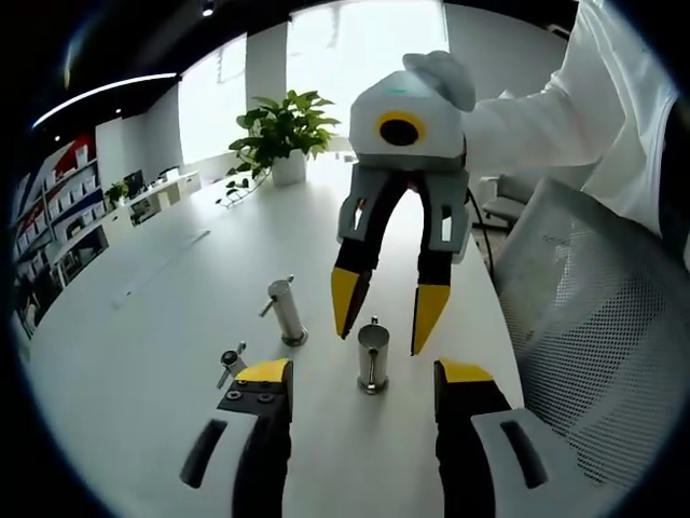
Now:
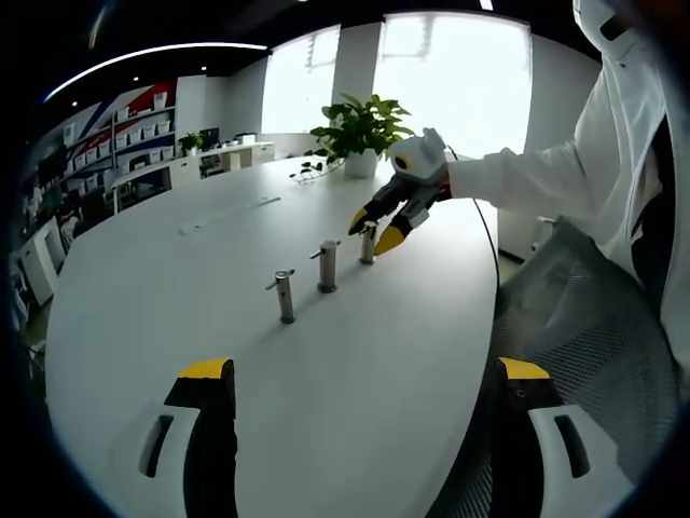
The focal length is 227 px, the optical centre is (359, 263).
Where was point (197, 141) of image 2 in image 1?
[123, 190]
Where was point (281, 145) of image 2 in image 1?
[206, 172]
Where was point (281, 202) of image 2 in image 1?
[214, 234]
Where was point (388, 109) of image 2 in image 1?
[308, 102]
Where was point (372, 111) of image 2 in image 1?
[290, 109]
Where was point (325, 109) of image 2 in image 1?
[239, 119]
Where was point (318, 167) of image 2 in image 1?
[244, 184]
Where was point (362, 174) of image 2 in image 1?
[292, 179]
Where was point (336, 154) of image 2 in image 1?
[261, 165]
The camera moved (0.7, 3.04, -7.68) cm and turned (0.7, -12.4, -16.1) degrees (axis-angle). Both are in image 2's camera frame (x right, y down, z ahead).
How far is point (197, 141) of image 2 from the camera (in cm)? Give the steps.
Same point in image 1: (123, 190)
Lens distortion: too large to triangulate
Depth ≈ 225.5 cm
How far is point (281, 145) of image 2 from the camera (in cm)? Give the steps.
Same point in image 1: (206, 172)
Lens distortion: too large to triangulate
Depth ≈ 342.4 cm
